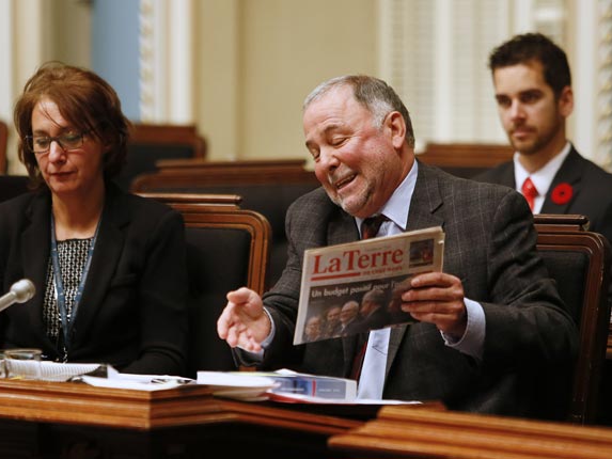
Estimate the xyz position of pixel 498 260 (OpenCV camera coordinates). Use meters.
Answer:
(0.40, 0.06, 5.02)

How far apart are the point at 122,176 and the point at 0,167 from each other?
0.82m

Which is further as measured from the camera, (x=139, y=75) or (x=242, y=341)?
(x=139, y=75)

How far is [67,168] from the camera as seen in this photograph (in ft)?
20.5

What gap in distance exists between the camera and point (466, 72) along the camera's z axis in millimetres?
14280

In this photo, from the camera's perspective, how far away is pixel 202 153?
481 inches

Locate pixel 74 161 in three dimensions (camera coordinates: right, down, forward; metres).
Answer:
(-0.60, -0.17, 6.26)

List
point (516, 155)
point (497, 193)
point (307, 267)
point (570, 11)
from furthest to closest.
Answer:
point (570, 11)
point (516, 155)
point (497, 193)
point (307, 267)

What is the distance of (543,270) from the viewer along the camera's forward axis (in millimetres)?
5054

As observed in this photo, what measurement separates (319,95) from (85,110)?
1.17 metres

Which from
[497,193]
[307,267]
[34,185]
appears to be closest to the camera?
[307,267]

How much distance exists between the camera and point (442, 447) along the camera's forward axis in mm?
3152

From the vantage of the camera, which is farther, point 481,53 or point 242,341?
point 481,53

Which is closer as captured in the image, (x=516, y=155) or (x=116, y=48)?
(x=516, y=155)

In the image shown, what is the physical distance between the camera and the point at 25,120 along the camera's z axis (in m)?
6.34

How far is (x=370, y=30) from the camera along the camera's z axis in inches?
603

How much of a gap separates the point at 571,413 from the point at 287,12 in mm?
10505

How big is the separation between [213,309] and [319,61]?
363 inches

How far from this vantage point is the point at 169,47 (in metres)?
14.3

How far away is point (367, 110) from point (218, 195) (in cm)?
135

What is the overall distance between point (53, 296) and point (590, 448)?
327 cm

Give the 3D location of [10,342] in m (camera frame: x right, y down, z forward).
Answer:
(-0.74, 0.28, 6.14)

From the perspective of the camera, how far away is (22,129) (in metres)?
6.37
